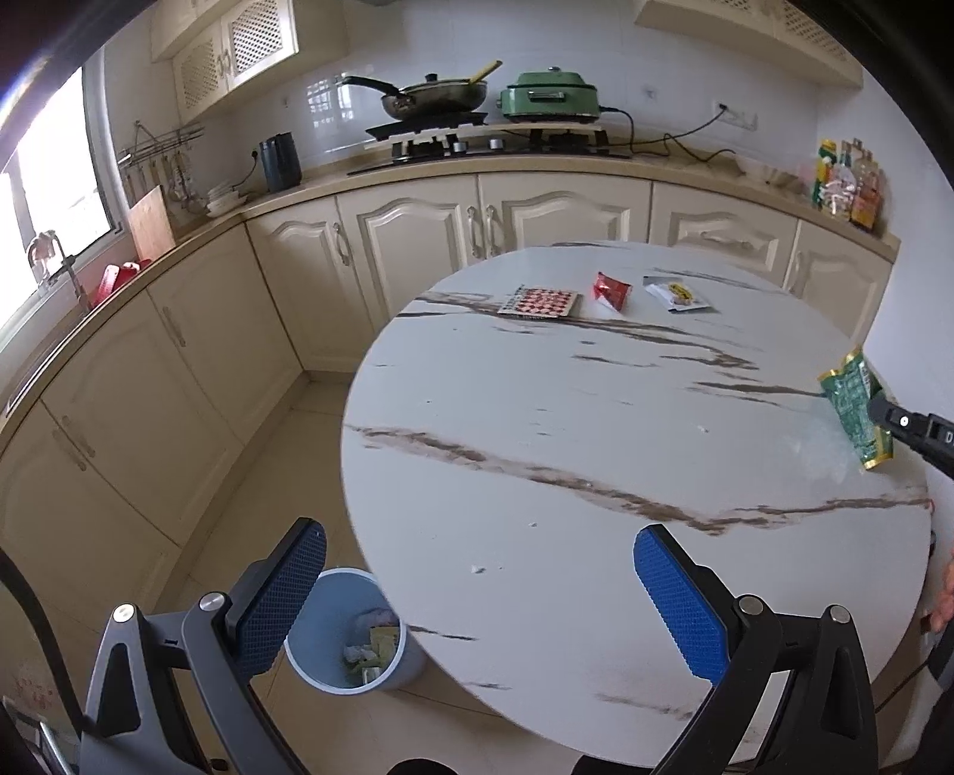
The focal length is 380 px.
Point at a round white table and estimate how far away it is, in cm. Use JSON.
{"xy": [537, 430], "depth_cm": 24.4}
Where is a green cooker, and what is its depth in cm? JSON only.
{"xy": [550, 100], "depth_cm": 65.1}
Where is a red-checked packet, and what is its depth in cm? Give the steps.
Pixel: (540, 301)
Endpoints: (507, 300), (576, 306)
Span in pixels = sqrt((576 - 507)**2 + (306 - 300)**2) = 69 px
Real span ~ 6.8 cm
Depth = focal length * real span / span in pixels = 380 * 6.8 / 69 = 37.4 cm
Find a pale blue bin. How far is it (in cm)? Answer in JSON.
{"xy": [342, 629], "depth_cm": 69.7}
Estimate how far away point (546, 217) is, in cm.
80.8
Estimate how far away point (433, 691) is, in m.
0.67
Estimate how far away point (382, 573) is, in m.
0.19
